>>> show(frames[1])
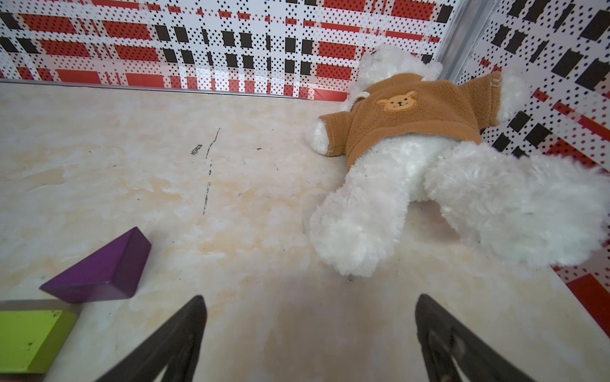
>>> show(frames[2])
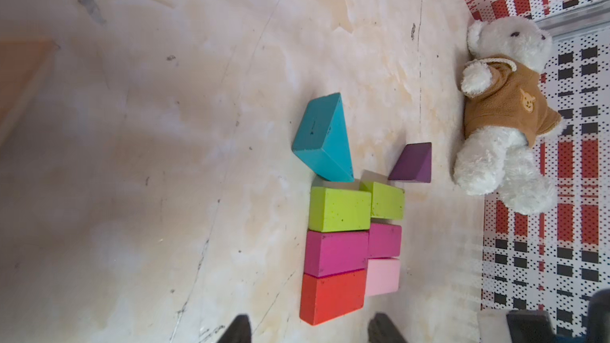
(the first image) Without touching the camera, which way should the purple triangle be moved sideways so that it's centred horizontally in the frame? Right
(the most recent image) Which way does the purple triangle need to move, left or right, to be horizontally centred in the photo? Left
